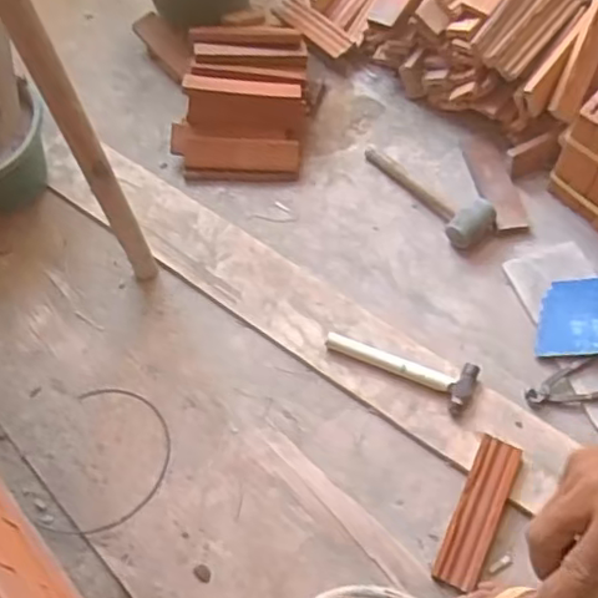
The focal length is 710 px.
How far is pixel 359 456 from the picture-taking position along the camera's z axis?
114.4 centimetres

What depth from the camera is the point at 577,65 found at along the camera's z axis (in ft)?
4.472

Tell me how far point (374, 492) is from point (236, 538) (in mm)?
227

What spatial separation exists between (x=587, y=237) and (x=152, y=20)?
3.281ft

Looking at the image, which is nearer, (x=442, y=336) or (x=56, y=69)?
(x=56, y=69)

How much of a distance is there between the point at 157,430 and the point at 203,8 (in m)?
0.996

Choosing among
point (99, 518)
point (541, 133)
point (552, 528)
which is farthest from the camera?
point (541, 133)

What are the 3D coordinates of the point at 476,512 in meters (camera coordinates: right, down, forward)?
(0.269, 0.324, 1.080)

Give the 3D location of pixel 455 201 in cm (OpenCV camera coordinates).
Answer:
(29.6, -18.5, 136.4)

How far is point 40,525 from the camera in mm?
1101

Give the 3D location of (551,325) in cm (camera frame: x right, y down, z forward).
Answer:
(43.2, 4.7, 123.2)

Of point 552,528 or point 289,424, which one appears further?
point 289,424

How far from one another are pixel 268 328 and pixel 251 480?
0.270m

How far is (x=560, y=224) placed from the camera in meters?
1.355

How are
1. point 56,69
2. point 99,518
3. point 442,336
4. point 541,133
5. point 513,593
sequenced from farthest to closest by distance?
point 541,133 → point 442,336 → point 99,518 → point 513,593 → point 56,69

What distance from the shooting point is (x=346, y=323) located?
126.3 cm

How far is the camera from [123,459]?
1.149 meters

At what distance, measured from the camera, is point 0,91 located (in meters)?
1.290

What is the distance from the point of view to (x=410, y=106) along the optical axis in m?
1.515

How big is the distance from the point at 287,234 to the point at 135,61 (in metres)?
0.603

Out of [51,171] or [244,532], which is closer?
[244,532]

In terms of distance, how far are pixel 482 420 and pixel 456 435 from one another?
53 millimetres

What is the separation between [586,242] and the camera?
1340 millimetres
